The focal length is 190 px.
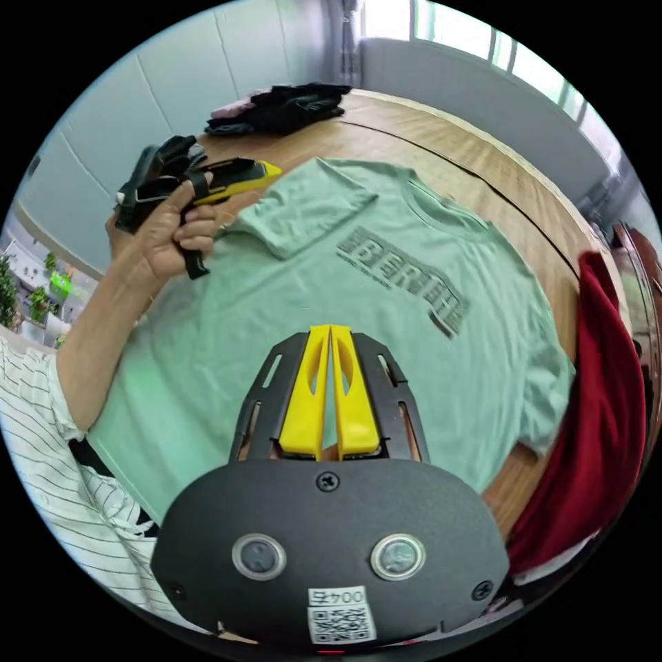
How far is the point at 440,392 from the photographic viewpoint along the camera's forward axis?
0.907ft

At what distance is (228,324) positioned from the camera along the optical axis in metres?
0.303

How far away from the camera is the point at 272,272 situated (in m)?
0.325

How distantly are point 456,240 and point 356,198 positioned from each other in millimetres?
241

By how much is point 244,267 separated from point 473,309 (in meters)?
0.442

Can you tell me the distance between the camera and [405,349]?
0.293 metres

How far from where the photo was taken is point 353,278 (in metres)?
0.323

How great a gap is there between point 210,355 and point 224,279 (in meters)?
0.143

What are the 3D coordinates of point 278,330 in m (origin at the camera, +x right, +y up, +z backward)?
(-0.085, 0.009, -0.301)

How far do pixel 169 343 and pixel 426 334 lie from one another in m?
0.474

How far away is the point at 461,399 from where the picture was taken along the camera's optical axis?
0.271 metres

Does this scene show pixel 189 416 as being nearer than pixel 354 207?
Yes

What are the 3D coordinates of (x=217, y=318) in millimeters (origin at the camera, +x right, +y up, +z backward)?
(-202, 32, -306)

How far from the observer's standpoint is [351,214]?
0.359 m

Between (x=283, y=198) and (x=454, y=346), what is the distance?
1.520ft

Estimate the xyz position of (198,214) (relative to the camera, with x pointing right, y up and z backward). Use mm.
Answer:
(-180, 165, -192)

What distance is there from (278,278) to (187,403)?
277mm

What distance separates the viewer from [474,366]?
0.283 meters

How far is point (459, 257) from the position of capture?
0.331m
